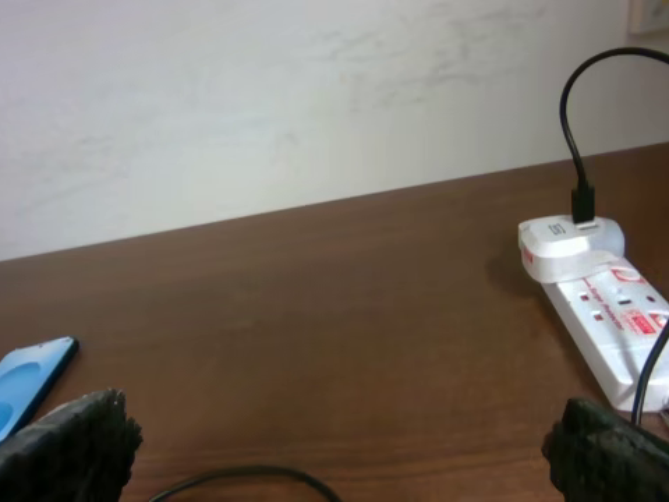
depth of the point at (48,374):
407 mm
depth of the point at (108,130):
598 mm
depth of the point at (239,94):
570 mm
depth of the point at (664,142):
580 mm
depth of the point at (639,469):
68 mm
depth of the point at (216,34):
537 mm
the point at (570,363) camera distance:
307 mm
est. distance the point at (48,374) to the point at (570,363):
431 mm
